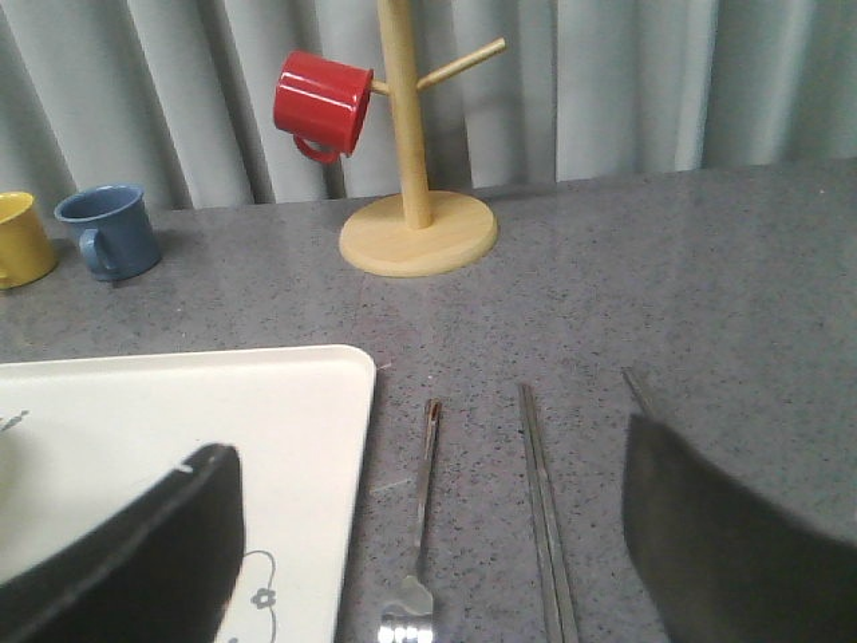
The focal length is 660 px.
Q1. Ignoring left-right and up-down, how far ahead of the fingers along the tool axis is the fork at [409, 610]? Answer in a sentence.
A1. The along-axis distance from the fingertips to the fork at [409, 610] works out to 14.9 cm.

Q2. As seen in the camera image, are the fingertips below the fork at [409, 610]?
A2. No.

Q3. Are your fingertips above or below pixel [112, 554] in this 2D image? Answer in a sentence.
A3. The fingertips appear above pixel [112, 554] in the 2D image.

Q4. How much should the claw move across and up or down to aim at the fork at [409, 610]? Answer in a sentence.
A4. Relative to where the gripper currently aims, the fork at [409, 610] lies 1.1 cm to the left and 17.7 cm down.

